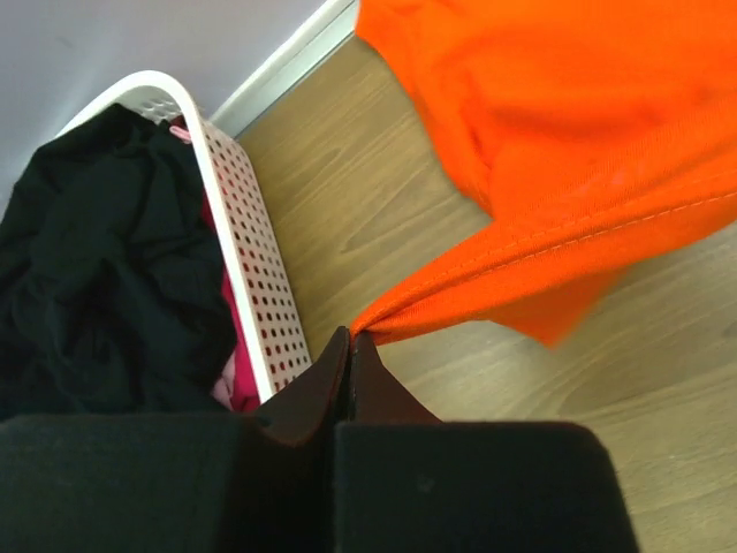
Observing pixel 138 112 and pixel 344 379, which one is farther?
pixel 138 112

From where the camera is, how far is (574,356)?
0.269 m

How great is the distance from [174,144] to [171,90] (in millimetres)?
38

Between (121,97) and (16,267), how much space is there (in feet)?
0.513

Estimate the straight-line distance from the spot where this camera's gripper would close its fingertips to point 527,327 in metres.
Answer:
0.165

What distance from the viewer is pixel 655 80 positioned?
9.90 inches

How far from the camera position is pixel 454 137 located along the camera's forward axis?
295mm

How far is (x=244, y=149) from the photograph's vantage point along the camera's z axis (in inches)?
15.63

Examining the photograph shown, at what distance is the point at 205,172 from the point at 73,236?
0.112m

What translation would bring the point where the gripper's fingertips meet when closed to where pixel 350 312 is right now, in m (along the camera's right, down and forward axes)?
(-0.010, 0.006, 0.190)

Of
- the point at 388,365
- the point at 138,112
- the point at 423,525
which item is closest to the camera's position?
the point at 423,525

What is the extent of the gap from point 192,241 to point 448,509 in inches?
11.80

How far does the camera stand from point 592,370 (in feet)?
0.867

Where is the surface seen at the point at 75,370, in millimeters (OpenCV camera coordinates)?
(-186, 55, 279)

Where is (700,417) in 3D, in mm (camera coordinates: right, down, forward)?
(177, 72, 239)

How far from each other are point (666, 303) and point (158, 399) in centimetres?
30.7

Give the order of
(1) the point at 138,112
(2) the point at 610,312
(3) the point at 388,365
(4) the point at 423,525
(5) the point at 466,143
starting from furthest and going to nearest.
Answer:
(1) the point at 138,112, (3) the point at 388,365, (5) the point at 466,143, (2) the point at 610,312, (4) the point at 423,525

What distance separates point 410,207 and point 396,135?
0.056 m

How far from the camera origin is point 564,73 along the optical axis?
10.67 inches

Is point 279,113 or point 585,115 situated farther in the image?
point 279,113

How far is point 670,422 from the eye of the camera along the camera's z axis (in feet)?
0.805

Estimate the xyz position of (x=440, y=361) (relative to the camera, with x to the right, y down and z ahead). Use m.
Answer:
(0.047, 0.053, 0.307)

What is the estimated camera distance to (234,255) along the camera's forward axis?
283 millimetres

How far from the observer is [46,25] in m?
0.299

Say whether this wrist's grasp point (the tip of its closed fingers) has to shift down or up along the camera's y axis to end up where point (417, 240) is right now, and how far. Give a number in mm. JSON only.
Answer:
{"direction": "up", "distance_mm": 46}

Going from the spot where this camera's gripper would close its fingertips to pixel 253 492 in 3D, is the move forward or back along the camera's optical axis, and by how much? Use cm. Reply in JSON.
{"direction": "back", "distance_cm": 11.2}

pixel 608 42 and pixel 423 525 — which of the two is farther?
pixel 608 42
